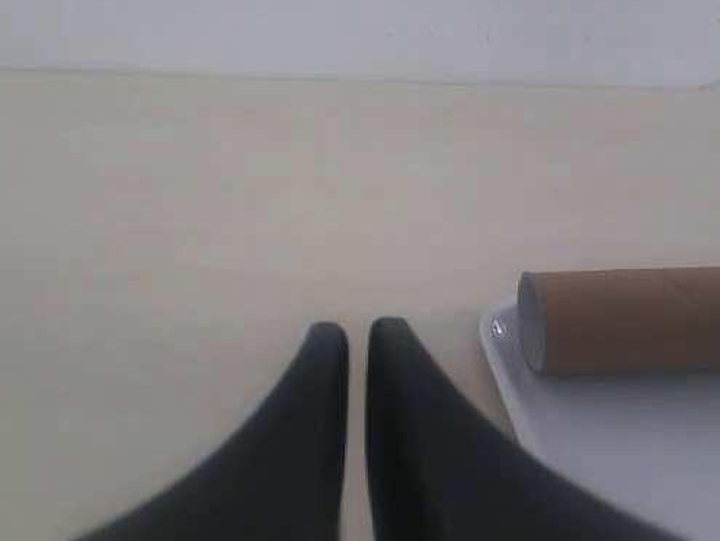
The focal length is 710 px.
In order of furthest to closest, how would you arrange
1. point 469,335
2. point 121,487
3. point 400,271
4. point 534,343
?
point 400,271
point 469,335
point 534,343
point 121,487

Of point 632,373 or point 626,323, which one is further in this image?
point 632,373

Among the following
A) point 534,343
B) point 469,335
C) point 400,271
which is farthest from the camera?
point 400,271

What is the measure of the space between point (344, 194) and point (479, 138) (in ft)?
0.469

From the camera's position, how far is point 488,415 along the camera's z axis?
1.110 ft

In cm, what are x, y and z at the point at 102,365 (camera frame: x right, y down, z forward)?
(-12.6, 4.6, 35.7)

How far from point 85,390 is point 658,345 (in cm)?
26.3

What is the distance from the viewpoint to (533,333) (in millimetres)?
345

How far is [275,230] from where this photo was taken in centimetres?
45.4

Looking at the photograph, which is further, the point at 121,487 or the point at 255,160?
the point at 255,160

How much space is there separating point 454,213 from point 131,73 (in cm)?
35.4

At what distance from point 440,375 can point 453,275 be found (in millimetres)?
328

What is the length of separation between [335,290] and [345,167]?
0.472 feet

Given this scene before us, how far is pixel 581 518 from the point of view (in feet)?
0.208

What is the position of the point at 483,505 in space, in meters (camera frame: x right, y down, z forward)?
(0.011, 0.021, 0.066)

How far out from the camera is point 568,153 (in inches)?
21.84

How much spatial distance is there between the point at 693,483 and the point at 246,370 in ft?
0.669

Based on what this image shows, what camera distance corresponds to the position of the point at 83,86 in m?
0.624

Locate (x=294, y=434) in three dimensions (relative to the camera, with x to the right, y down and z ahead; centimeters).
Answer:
(-0.7, 1.8, 8.1)

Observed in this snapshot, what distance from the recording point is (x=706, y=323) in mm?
321

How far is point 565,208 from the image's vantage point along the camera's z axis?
0.486m

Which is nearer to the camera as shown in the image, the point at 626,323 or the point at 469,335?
the point at 626,323

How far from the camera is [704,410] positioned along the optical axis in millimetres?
341
